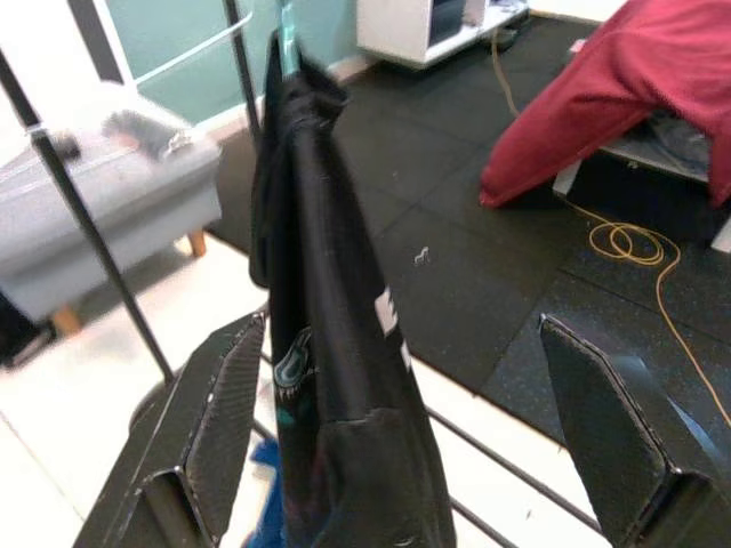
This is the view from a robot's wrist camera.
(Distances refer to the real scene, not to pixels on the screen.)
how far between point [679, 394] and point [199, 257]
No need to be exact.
I'd say 114 cm.

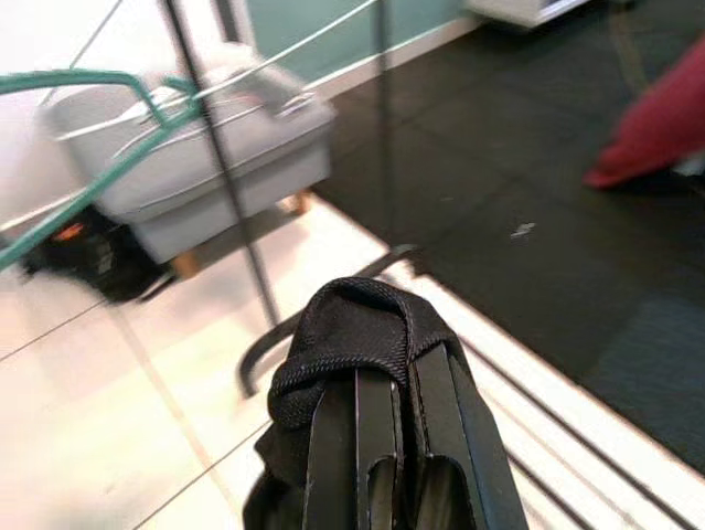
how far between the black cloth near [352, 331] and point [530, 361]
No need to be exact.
I'd say 87 cm.

